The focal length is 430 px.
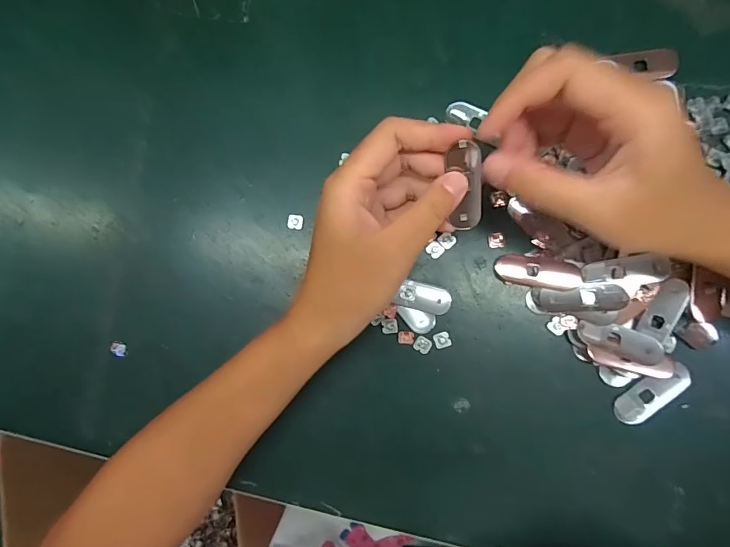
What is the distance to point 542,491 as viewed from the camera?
28.1 cm

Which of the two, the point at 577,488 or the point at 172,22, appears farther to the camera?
the point at 172,22

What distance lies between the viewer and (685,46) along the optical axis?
0.970 feet

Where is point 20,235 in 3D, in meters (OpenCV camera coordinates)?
(-0.273, -0.030, 0.315)

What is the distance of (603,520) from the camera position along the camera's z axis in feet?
0.91

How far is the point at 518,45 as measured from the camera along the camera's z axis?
30.5cm

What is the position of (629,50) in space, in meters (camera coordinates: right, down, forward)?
(0.173, -0.147, 0.301)

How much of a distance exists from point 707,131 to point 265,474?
365 mm

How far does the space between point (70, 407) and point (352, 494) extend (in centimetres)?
22.1

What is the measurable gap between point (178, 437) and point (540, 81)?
26.1cm

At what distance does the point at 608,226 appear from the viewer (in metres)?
0.21

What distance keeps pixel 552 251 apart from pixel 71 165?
36.2 centimetres

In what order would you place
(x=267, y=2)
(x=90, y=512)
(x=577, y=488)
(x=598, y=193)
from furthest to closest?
1. (x=267, y=2)
2. (x=577, y=488)
3. (x=90, y=512)
4. (x=598, y=193)

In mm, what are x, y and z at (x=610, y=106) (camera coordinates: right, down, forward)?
(102, -70, 191)

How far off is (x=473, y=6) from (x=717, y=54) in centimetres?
15.6

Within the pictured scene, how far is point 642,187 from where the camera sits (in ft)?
0.66

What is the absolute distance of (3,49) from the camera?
0.33 metres

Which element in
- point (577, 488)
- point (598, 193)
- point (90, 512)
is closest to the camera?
point (598, 193)

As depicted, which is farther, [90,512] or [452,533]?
[452,533]

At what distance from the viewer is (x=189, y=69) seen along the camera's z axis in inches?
12.34

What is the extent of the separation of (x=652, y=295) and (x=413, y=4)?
0.821 ft

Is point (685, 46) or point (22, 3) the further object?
point (22, 3)

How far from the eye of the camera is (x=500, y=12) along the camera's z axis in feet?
1.00
